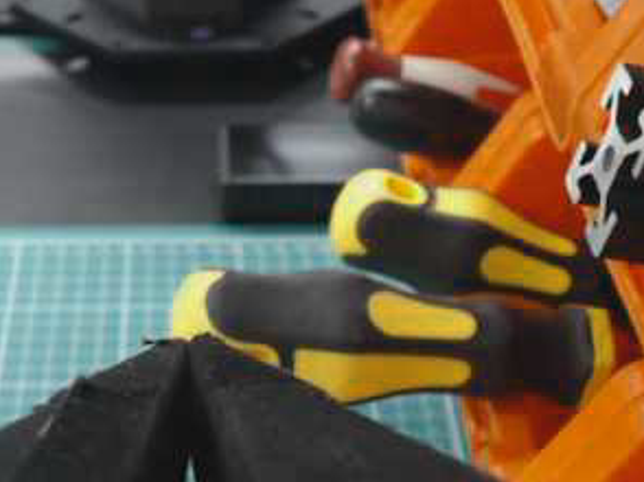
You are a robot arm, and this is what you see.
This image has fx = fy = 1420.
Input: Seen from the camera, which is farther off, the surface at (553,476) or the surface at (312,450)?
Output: The surface at (553,476).
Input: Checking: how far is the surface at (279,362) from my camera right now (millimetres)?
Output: Around 302 mm.
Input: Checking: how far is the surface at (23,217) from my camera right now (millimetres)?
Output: Around 591 mm.
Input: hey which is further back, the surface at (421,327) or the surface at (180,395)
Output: The surface at (421,327).
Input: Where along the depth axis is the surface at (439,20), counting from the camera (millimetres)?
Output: Around 424 mm.
